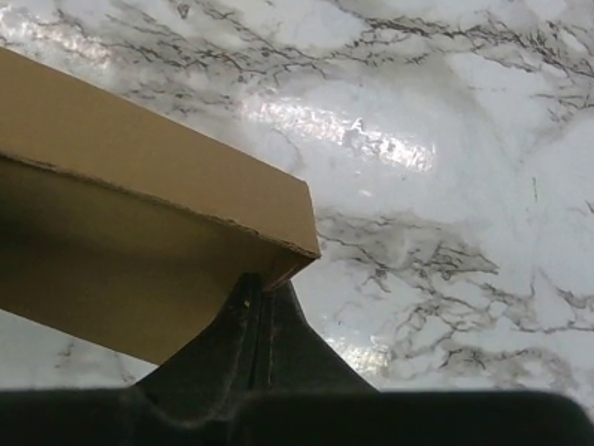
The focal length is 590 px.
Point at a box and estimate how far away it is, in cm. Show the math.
Position in the image: (78, 212)
Edge pixels: (9, 311), (95, 86)
Size in pixels = √((95 − 9)² + (311 − 86)²) = 241 px
Actual size ≈ 6.9 cm
Distance from the camera = focal length × actual size ÷ size in pixels = 590 × 6.9 ÷ 241 = 16.9 cm
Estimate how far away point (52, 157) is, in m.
0.124
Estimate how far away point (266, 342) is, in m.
0.099
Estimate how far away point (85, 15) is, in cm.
25.7
